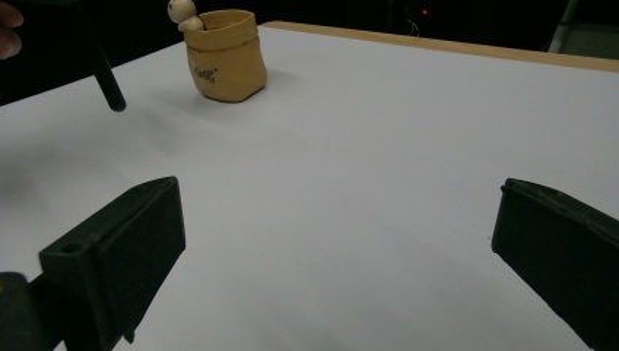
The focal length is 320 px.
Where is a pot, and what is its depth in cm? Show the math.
Location: (225, 56)
Opposite edges: (188, 64), (259, 49)
Size in the image = √((259 − 188)² + (64 − 49)²) = 73 px
Physical size ≈ 7.8 cm
Depth = focal length × physical size / size in the image = 320 × 7.8 / 73 = 34.2 cm
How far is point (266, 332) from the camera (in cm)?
15.0
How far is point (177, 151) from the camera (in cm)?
28.2
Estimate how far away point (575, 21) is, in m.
1.229
